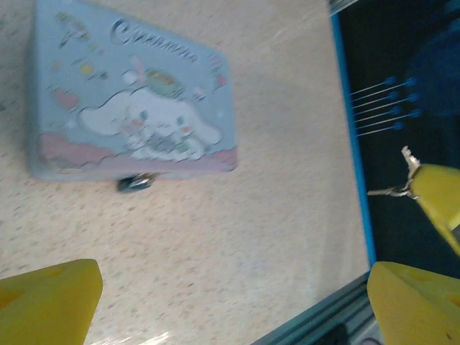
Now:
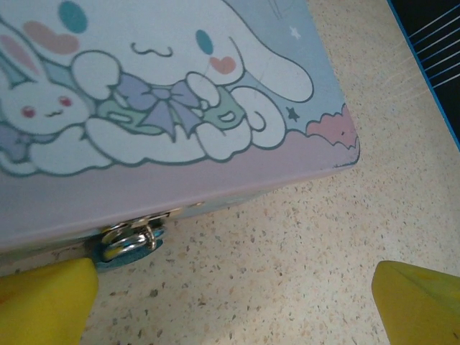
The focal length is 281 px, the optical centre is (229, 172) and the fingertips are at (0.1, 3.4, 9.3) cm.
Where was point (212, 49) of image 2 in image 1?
[183, 123]
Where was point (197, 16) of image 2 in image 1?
[180, 111]
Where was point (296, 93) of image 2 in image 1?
[212, 140]
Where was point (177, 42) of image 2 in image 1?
[172, 121]
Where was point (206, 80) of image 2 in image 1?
[178, 134]
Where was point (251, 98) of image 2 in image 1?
[193, 141]
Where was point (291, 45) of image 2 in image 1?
[217, 119]
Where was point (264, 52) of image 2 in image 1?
[203, 123]
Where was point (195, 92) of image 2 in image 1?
[174, 138]
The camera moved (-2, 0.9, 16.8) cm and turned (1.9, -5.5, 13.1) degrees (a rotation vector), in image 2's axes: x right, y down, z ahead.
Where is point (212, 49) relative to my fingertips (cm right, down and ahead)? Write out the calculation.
In image 1: (183, 123)
Lens distortion: small
Without the rotation = (183, 123) rotated by (-1.9, 5.5, -13.1) degrees = (202, 141)
Disparity in y = 141 − 49 = 92 px
Pixels from centre = 141 − 172 = -31 px
Depth = (focal length × move down − pixels from centre × move ahead) ÷ disparity = (281 × 0.9 − (-31) × 16.8) ÷ 92 = (252.9 − (-520.8)) ÷ 92 = 773.7 ÷ 92 = 8.4 cm
Right of the camera = (x − centre x) × depth ÷ focal length = (212 − 229) × 8.4 ÷ 281 = -0.5 cm
Down from the camera = (y − centre y) × depth ÷ focal length = (49 − 172) × 8.4 ÷ 281 = -3.7 cm
Offset = (right, down, depth) − fingertips = (-0.5, -3.7, 8.4) − (0.1, 3.4, 9.3) = (-0.6, -7.1, -0.9) cm
If I closed now, would that point be between the fingertips? no
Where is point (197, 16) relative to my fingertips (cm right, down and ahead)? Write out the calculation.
In image 1: (180, 111)
Lens distortion: small
Without the rotation = (180, 111) rotated by (-1.9, 5.5, -13.1) degrees = (196, 131)
Disparity in y = 131 − 16 = 115 px
Pixels from centre = 131 − 172 = -41 px
Depth = (focal length × move down − pixels from centre × move ahead) ÷ disparity = (281 × 0.9 − (-41) × 16.8) ÷ 115 = (252.9 − (-688.8)) ÷ 115 = 941.7 ÷ 115 = 8.2 cm
Right of the camera = (x − centre x) × depth ÷ focal length = (197 − 229) × 8.2 ÷ 281 = -0.9 cm
Down from the camera = (y − centre y) × depth ÷ focal length = (16 − 172) × 8.2 ÷ 281 = -4.6 cm
Offset = (right, down, depth) − fingertips = (-0.9, -4.6, 8.2) − (0.1, 3.4, 9.3) = (-1.0, -8.0, -1.1) cm
If I closed now, would that point be between the fingertips? no
